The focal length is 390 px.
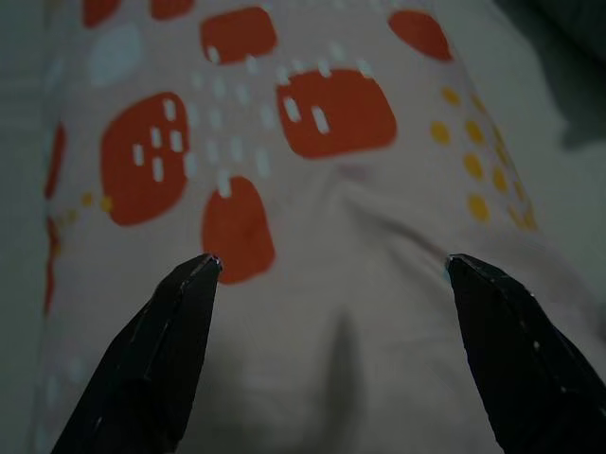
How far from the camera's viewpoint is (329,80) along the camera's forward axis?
24.1cm

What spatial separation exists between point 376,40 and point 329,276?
17.0cm

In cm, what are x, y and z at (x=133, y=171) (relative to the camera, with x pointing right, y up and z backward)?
(-10.7, 3.6, -24.2)

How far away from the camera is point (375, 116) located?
0.227 meters

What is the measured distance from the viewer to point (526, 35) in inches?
16.10

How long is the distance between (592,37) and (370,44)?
247 millimetres

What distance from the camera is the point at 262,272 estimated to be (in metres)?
0.205

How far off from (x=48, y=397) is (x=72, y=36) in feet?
0.923

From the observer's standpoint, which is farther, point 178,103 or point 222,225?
point 178,103

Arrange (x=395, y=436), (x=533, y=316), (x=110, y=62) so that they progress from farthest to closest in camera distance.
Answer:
(x=110, y=62), (x=395, y=436), (x=533, y=316)

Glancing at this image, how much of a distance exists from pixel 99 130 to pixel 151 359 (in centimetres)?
23.9

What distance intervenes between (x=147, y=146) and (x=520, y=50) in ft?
1.268

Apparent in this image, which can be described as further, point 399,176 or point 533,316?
point 399,176

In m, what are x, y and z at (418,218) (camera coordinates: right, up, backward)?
(0.062, 0.006, -0.210)

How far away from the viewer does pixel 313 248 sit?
0.679 ft

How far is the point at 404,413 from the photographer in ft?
0.657

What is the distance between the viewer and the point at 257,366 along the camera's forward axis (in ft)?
0.643

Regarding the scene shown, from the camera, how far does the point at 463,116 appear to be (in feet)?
0.796

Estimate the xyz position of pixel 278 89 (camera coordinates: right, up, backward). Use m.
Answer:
(-0.016, 0.087, -0.242)

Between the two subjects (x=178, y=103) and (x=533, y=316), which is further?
(x=178, y=103)

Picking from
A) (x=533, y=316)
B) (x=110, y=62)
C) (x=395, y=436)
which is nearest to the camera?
(x=533, y=316)

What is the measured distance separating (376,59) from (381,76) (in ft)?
0.055

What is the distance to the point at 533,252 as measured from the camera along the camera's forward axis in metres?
0.228
